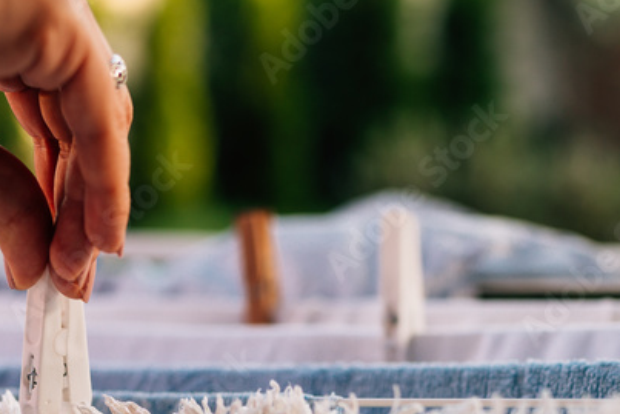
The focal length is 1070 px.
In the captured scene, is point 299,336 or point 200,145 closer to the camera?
point 299,336

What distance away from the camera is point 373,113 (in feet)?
23.7

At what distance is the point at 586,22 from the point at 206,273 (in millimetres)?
6669

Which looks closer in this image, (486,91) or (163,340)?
(163,340)

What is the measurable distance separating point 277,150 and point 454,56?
4.81 feet

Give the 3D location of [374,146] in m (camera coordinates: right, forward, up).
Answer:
(0.41, 7.00, 0.39)

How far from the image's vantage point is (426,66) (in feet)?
24.0

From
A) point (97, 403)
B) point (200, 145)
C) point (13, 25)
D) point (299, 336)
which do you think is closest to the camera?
point (13, 25)

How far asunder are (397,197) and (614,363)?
88 cm

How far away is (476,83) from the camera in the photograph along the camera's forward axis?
727 centimetres

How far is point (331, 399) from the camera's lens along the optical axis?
48 cm

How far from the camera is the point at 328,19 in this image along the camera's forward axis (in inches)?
279

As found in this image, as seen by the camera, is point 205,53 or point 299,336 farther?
point 205,53

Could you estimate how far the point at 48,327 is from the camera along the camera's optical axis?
1.61 ft

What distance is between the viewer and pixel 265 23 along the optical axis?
21.2 feet

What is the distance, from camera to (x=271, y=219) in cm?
128

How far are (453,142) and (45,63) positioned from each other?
6.61 m

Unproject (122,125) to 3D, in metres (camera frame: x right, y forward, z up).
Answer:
(-0.08, 0.45, 0.03)

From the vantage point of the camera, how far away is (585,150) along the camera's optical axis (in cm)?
719

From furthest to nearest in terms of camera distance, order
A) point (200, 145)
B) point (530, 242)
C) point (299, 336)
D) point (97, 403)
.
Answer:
1. point (200, 145)
2. point (530, 242)
3. point (299, 336)
4. point (97, 403)

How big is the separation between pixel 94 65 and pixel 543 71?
789 centimetres

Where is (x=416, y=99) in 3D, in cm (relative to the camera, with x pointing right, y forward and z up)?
(71, 727, 72)

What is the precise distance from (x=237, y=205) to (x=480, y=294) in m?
5.32
